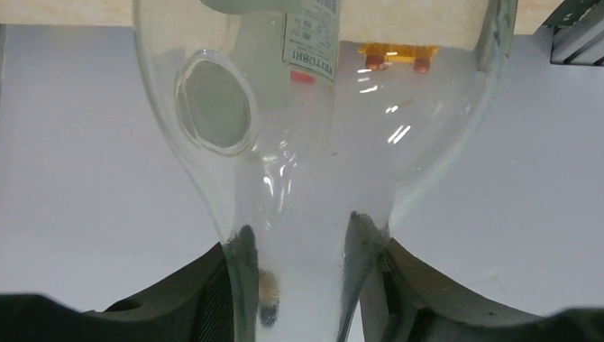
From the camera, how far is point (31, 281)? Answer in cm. 53.0
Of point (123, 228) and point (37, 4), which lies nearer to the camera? point (37, 4)
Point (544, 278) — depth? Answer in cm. 40.2
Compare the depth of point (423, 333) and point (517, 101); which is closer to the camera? point (423, 333)
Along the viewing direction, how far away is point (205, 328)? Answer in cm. 7.7
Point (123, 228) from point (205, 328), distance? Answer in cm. 48.0
